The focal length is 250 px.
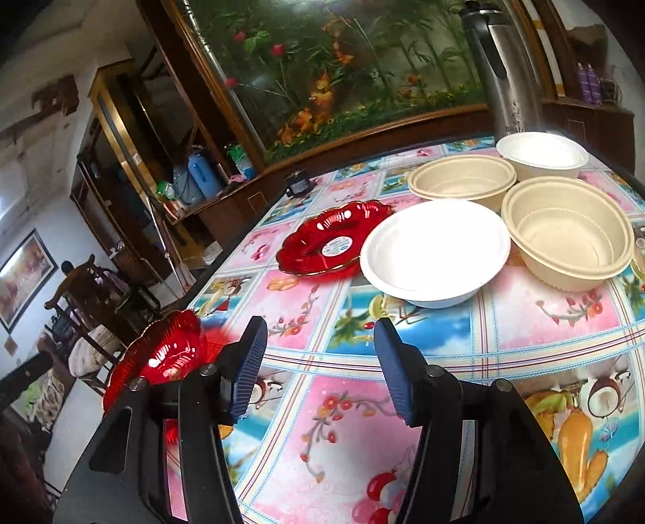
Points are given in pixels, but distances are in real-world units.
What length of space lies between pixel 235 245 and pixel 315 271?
1.005 feet

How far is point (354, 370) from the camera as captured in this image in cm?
17.7

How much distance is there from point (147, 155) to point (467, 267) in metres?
2.27

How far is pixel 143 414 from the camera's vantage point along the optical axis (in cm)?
5.2

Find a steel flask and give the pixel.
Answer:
(500, 69)

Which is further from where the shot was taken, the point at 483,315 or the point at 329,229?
the point at 329,229

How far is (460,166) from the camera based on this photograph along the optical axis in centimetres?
29.4

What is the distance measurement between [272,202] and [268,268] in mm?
326

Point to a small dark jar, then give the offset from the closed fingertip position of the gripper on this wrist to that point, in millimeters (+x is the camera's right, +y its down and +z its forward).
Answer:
(298, 186), offset (-50, -220, 440)

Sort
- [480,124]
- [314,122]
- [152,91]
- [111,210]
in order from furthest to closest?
[111,210] > [152,91] > [314,122] > [480,124]

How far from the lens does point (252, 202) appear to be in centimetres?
146.7

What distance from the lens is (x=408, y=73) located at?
34.45 inches

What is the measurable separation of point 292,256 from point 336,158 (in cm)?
104.6

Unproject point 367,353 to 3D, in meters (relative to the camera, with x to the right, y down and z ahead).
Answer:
(0.038, 0.071, 0.185)

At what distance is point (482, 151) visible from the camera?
14.77 inches

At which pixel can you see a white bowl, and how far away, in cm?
[435, 250], 21.8 cm

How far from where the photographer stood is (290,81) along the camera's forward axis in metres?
1.05

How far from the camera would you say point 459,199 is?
21.1cm

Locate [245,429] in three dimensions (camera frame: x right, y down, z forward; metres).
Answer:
(-0.062, 0.138, 0.166)

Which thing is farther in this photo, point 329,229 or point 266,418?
point 329,229
